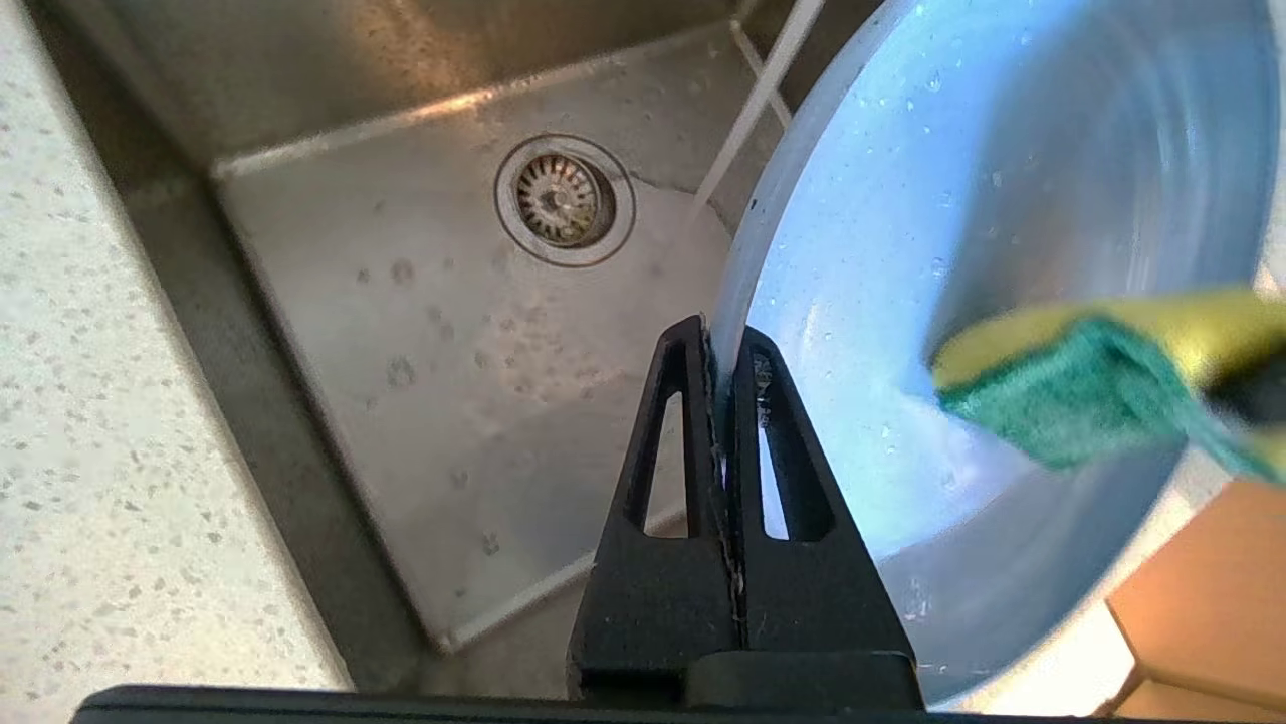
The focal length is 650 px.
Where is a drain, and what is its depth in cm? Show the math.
Pixel: (565, 194)
Edges: (495, 200), (633, 200)
Span in the image = 633 - 495 = 138 px
Real span: about 11.3 cm
Depth = focal length * real span / span in the image = 650 * 11.3 / 138 = 53.2 cm
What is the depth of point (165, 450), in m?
0.246
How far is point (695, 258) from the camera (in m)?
0.563
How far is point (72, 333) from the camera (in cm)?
23.9
